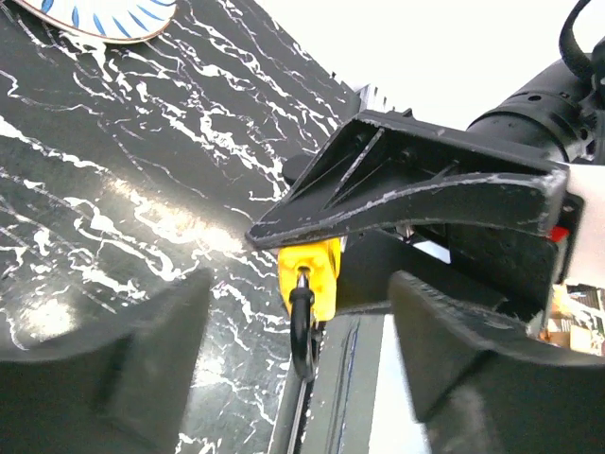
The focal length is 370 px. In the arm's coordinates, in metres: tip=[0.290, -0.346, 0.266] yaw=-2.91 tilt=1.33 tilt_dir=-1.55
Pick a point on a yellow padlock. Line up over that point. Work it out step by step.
Yellow padlock: pixel (319, 257)
Where the gripper would land: (119, 330)
Error right in the picture ≈ 0.013 m
Error up in the picture ≈ 0.012 m
Picture right, in the arm's axes = (cos(yaw), sin(yaw)) = (cos(-2.91), sin(-2.91)) = (-0.973, -0.230)
Picture up, in the arm's axes = (-sin(yaw), cos(yaw)) = (0.230, -0.973)
Move = error right × picture right + error up × picture up = 0.013 × (-0.973, -0.230) + 0.012 × (0.230, -0.973) = (-0.010, -0.015) m
Goal = tip + move = (0.290, -0.346) + (-0.010, -0.015) = (0.280, -0.361) m
Length of the move = √((-0.010)² + (-0.015)²) = 0.018 m
Lined up before the move (within 0.02 m)? 0.018 < 0.02, so yes
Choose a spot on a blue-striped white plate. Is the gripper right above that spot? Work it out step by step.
Blue-striped white plate: pixel (116, 21)
Where the gripper would land: (119, 330)
Error right in the picture ≈ -0.069 m
Error up in the picture ≈ 0.312 m
Picture right, in the arm's axes = (cos(yaw), sin(yaw)) = (cos(-2.91), sin(-2.91)) = (-0.973, -0.230)
Picture up, in the arm's axes = (-sin(yaw), cos(yaw)) = (0.230, -0.973)
Move = error right × picture right + error up × picture up = -0.069 × (-0.973, -0.230) + 0.312 × (0.230, -0.973) = (0.139, -0.288) m
Goal = tip + move = (0.290, -0.346) + (0.139, -0.288) = (0.429, -0.634) m
Length of the move = √(0.139² + (-0.288)²) = 0.320 m
Lined up (within 0.02 m)? 0.320 ≥ 0.02, so no
